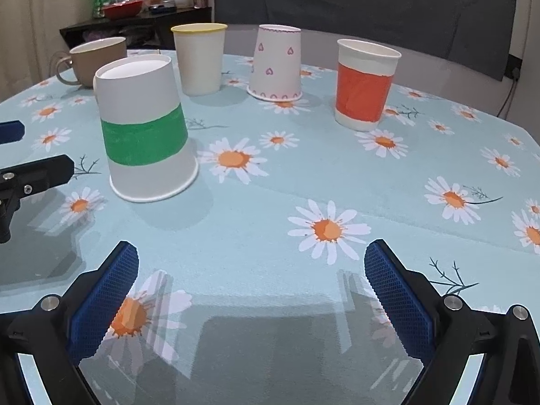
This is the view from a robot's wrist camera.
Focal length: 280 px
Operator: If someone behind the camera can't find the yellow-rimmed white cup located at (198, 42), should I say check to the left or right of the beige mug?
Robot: Right
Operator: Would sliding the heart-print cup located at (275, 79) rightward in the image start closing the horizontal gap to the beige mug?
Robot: No
